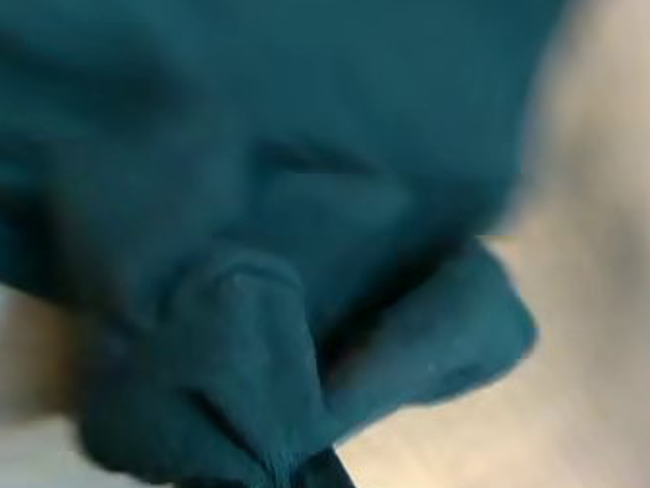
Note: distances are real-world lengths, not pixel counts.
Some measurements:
spatial distance the spot at column 429, row 164 to the spot at column 261, row 35 ... 4.9 in
the spot at column 429, row 164 camera depth ... 15.0 in
Euclidean the spot at column 189, row 91–the spot at column 488, row 27 ... 9.8 in
the spot at column 189, row 91 range from camera ... 11.9 in
proximity winner the spot at column 633, row 54 vs the spot at column 488, row 27 ... the spot at column 488, row 27
